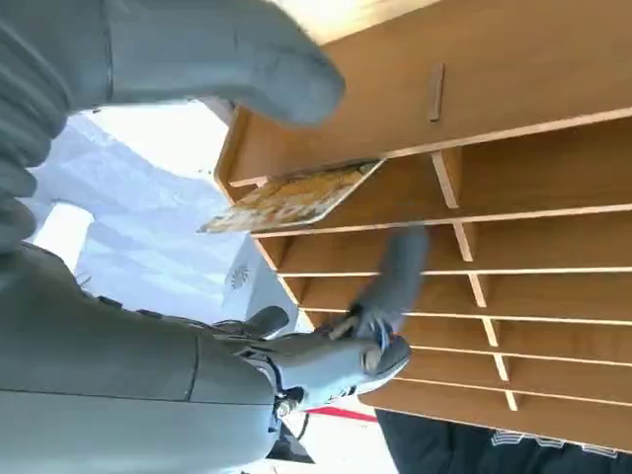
From the viewpoint of this photo, the box located at column 594, row 148 is 13.8 centimetres away.
From the viewpoint of this photo, the yellow patterned card located at column 293, row 197 is 15.2 centimetres away.
From the viewpoint of this photo, point column 607, row 427 is 19.9 centimetres away.
